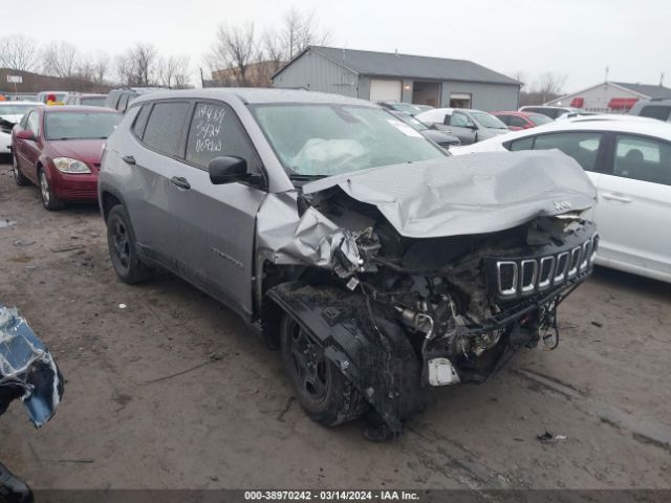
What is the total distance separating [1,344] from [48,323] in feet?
8.36

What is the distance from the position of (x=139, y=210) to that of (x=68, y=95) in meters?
16.7

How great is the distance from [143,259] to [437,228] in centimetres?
314

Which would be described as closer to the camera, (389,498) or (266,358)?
(389,498)

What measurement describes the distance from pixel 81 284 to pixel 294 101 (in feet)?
9.79

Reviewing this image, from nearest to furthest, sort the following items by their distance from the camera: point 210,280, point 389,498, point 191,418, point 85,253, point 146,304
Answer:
point 389,498 → point 191,418 → point 210,280 → point 146,304 → point 85,253

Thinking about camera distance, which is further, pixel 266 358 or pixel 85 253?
pixel 85 253

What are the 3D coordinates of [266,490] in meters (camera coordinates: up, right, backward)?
(-1.17, -0.33, -2.64)

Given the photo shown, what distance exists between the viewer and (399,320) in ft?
8.96

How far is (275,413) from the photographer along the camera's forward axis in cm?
324

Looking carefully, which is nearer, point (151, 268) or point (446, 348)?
point (446, 348)

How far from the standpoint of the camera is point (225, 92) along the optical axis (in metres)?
3.90

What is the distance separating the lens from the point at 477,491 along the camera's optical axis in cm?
261

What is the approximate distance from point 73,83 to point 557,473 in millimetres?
51100

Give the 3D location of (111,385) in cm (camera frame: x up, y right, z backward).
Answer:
(-88, -147, -356)

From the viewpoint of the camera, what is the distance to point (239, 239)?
336 centimetres

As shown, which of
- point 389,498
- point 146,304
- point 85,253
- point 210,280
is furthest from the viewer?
point 85,253

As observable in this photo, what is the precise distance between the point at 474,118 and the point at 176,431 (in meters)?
13.2

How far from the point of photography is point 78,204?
884 centimetres

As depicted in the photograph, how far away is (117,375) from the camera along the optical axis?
367 centimetres

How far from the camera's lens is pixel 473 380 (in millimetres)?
2807

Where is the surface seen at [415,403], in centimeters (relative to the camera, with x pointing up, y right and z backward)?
(-79, 41, -279)

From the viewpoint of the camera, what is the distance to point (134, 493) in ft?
8.56
